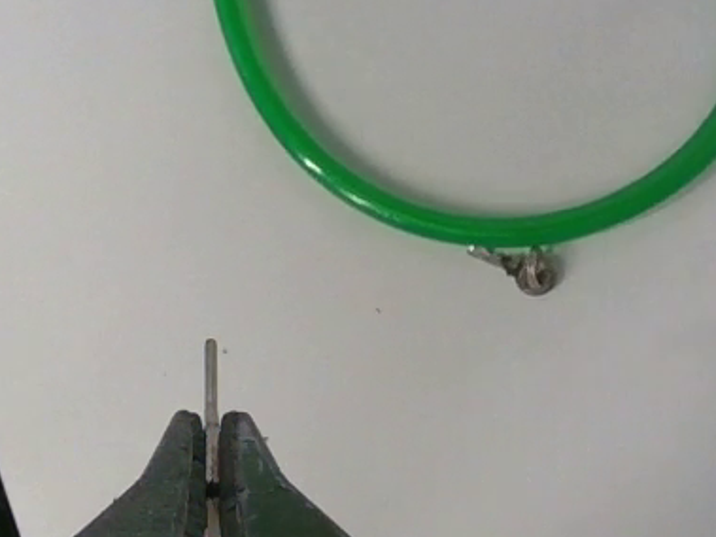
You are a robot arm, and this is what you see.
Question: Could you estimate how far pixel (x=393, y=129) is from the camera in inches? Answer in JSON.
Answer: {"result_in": 13.4}

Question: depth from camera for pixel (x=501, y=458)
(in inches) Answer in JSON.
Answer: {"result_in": 12.4}

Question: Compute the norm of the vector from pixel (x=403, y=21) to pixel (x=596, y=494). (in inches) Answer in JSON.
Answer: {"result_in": 7.8}

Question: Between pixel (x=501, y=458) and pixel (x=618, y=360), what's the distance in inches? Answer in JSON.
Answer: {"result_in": 2.2}

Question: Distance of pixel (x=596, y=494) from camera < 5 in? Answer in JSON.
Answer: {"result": false}

